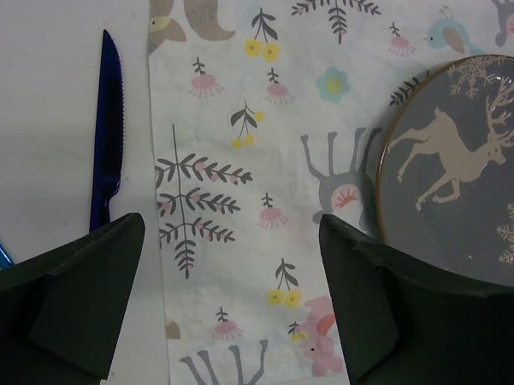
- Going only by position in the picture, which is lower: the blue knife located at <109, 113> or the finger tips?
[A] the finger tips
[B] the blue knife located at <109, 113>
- [A]
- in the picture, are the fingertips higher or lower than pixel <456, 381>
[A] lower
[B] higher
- [B]
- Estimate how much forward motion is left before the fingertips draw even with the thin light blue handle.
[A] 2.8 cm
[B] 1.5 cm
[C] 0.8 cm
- [A]
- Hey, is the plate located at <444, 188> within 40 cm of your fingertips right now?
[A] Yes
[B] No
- [A]
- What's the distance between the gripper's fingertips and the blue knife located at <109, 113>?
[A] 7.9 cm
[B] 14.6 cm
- [B]
